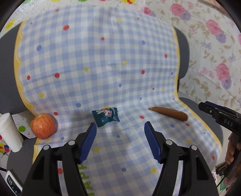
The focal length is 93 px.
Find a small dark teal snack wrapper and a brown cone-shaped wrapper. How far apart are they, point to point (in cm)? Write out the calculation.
Small dark teal snack wrapper: pixel (106, 116), depth: about 26.4 cm
Brown cone-shaped wrapper: pixel (169, 113), depth: about 29.0 cm
Gap in the image plane: about 21.0 cm
Depth gap = 29.0 - 26.4 = 2.6 cm
Straight-line distance = sqrt(gap in the image plane^2 + depth gap^2) = sqrt(21.0^2 + 2.6^2) = 21.2 cm
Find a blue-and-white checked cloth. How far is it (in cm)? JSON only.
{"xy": [98, 60], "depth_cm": 20.4}
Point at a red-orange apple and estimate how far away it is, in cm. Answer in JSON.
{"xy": [43, 126], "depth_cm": 17.1}
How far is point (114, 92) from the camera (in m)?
0.274
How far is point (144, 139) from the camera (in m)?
0.206
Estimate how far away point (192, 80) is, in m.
0.444
